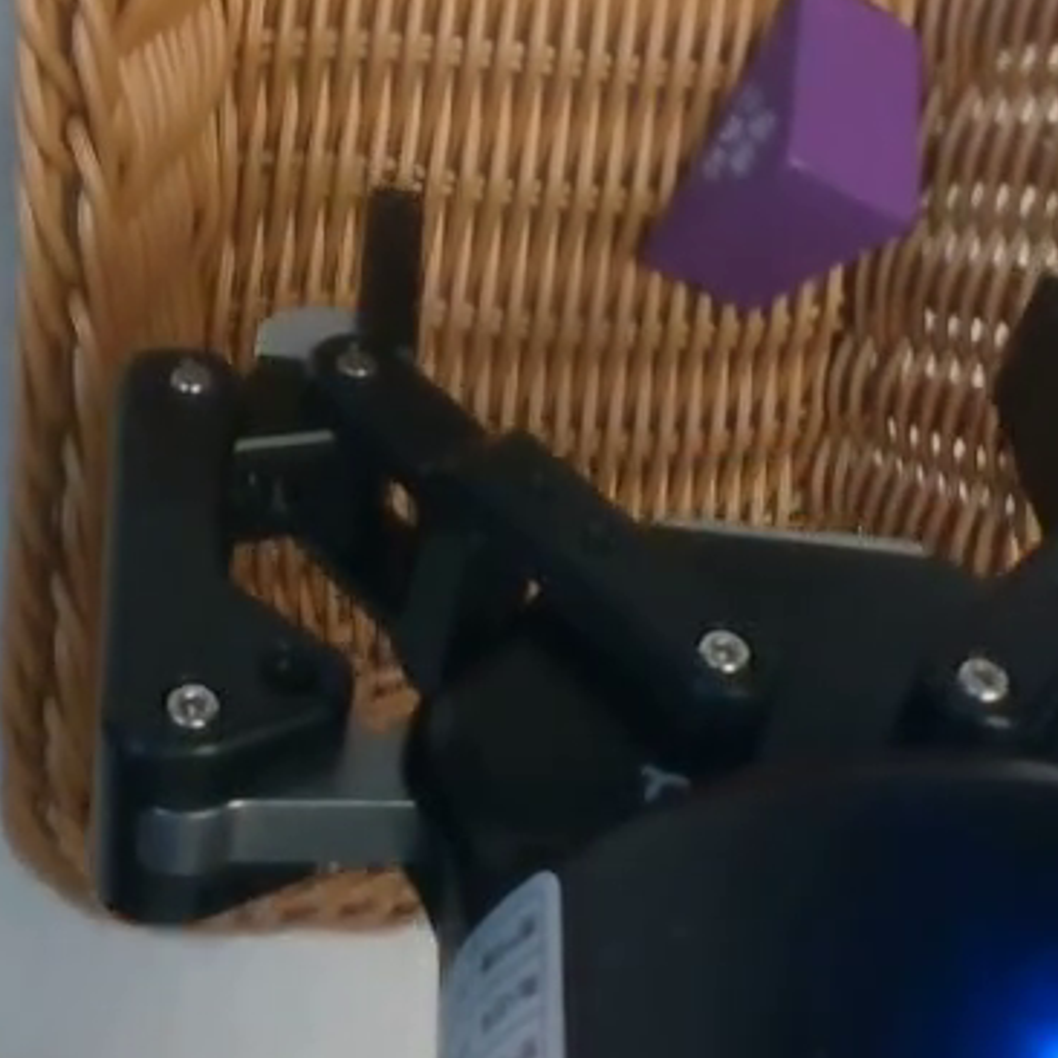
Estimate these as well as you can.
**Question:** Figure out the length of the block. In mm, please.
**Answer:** 60 mm

